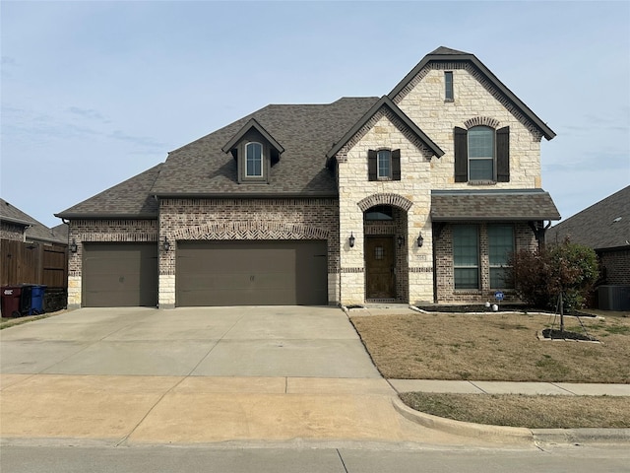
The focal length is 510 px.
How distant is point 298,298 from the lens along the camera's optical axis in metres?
18.6

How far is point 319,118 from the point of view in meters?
23.4

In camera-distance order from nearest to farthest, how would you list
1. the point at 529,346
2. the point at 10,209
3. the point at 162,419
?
the point at 162,419, the point at 529,346, the point at 10,209

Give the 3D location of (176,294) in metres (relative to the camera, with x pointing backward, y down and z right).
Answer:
(-18.38, 2.08, -4.99)

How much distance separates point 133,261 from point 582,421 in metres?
16.1

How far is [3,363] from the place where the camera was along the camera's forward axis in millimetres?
10305

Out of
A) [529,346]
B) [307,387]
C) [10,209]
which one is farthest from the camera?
[10,209]

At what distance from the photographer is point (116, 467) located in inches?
216

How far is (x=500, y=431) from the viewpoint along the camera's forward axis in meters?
6.57

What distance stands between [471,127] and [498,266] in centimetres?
533

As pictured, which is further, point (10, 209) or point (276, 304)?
point (10, 209)

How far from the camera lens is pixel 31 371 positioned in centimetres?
964

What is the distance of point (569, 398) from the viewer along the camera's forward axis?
26.5 ft

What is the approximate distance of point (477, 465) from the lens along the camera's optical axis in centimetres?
566

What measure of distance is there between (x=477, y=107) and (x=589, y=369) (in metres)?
12.0

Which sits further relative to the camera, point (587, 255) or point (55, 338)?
point (587, 255)

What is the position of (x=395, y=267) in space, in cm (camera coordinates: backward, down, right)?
(-1912, 116, 301)

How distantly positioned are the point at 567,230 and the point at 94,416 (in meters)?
28.5

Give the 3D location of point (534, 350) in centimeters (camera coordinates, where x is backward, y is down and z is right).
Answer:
(-1120, 250, 482)

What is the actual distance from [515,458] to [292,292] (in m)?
13.1

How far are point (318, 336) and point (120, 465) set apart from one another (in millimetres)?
7536

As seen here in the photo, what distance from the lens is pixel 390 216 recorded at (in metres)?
19.3

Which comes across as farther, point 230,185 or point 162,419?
point 230,185
